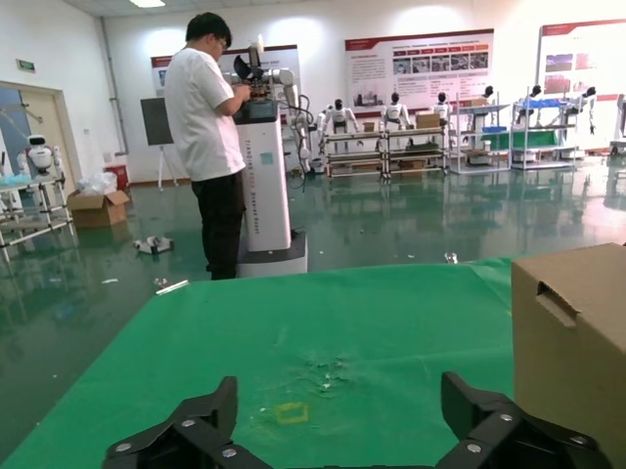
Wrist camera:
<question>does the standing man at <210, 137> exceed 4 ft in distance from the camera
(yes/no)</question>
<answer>Yes</answer>
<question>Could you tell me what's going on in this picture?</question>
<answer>A person in a white T-shirt and dark trousers stands working at a tall machine in a big room with a shiny green floor, seen past a green-covered surface and two black gripper fingers.</answer>
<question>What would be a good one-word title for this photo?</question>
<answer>Robotics</answer>
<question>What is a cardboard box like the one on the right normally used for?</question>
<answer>It is normally used for packing, storing or shipping things.</answer>
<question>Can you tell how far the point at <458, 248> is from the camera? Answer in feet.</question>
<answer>About 10.3 ft</answer>
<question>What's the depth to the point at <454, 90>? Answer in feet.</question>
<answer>About 20.8 ft</answer>
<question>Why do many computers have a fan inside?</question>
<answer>The fan moves air through the computer to keep its parts from overheating.</answer>
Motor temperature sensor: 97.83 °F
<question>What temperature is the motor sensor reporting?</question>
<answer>97.83 °F</answer>
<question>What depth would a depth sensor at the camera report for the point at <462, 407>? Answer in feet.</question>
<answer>About 0.5 ft</answer>
